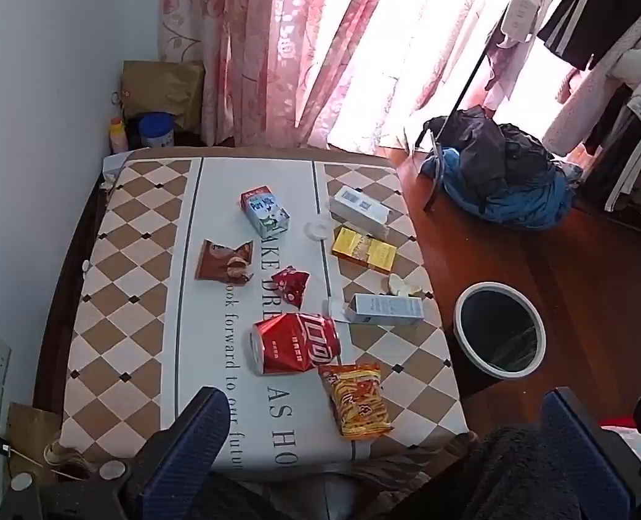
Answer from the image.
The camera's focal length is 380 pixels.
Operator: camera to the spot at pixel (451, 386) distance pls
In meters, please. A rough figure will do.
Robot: Approximately 0.50 m.
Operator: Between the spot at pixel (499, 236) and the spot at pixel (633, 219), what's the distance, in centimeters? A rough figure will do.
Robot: Straight line: 114 cm.
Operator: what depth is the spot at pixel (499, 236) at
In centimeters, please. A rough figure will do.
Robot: The camera is 135 cm from the spot at pixel (499, 236).
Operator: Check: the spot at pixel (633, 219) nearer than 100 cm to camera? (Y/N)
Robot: N
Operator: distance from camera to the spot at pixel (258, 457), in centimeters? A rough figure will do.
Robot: 41 cm, roughly.
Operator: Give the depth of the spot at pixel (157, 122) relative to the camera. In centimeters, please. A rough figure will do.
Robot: About 117 cm from the camera.
